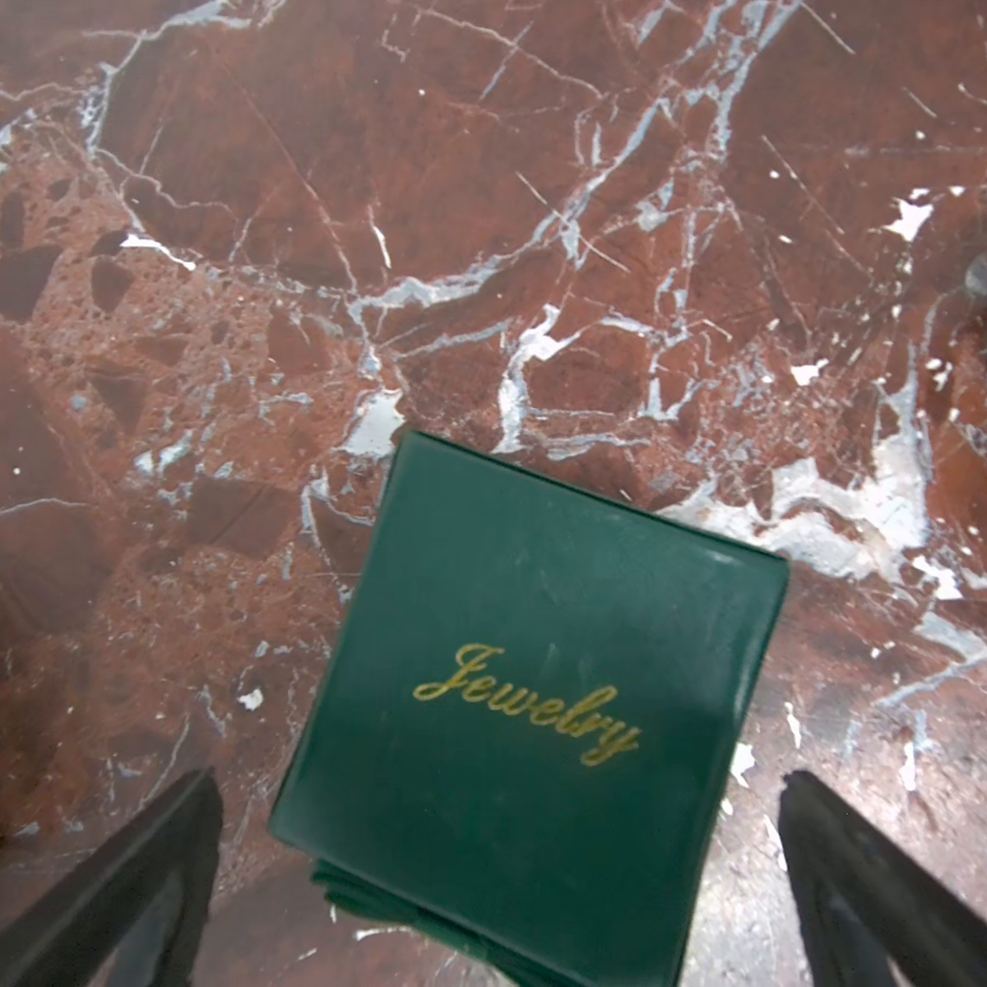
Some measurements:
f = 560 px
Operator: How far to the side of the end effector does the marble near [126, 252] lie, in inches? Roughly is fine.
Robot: left by 5 in
